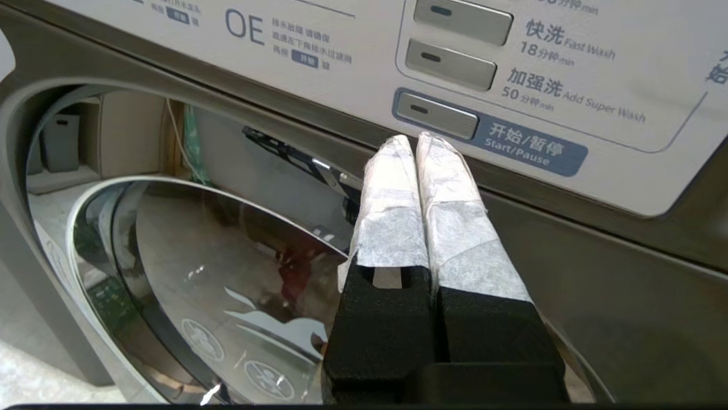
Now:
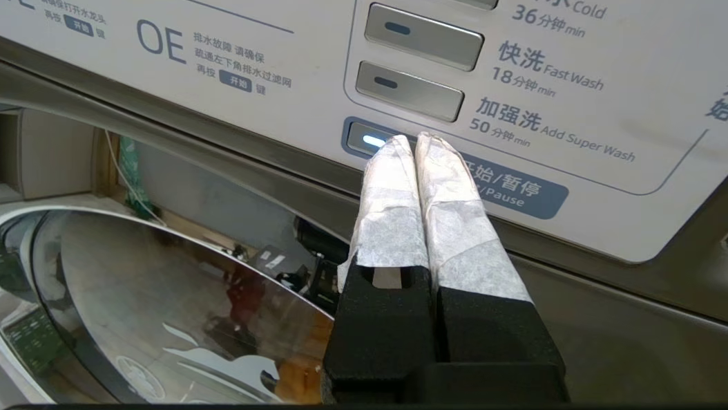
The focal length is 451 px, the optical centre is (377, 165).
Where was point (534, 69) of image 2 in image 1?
[556, 42]
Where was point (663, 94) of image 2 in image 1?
[665, 60]
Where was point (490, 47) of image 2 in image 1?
[518, 24]
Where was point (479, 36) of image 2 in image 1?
[509, 15]
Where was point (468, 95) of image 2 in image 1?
[500, 66]
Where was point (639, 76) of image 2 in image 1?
[644, 45]
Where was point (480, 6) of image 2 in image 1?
out of view
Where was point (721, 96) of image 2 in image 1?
[718, 62]
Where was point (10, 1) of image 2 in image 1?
out of view
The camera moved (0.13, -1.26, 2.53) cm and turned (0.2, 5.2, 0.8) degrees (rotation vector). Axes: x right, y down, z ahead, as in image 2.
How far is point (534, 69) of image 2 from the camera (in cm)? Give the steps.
Same point in image 1: (556, 42)
Lens distortion: small
Corrected for the turn = (556, 42) rotated by (-0.2, -5.2, -0.8) degrees = (508, 45)
Disparity in x = 508 - 534 = -26 px
Pixels from centre = 508 - 377 = 131 px
Depth = (focal length · move right - pixels from centre · move ahead) / disparity = (451 · 0.13 - 131 · 2.53) / (-26) = (58.63 - 331.43) / (-26) = -272.8 / (-26) = 10.5 cm
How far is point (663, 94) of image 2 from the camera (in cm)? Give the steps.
Same point in image 1: (665, 60)
Lens distortion: small
Corrected for the turn = (665, 60) rotated by (-0.2, -5.2, -0.8) degrees = (609, 63)
Disparity in x = 609 - 663 = -54 px
Pixels from centre = 609 - 377 = 232 px
Depth = (focal length · move right - pixels from centre · move ahead) / disparity = (451 · 0.13 - 232 · 2.53) / (-54) = (58.63 - 586.96) / (-54) = -528.33 / (-54) = 9.8 cm
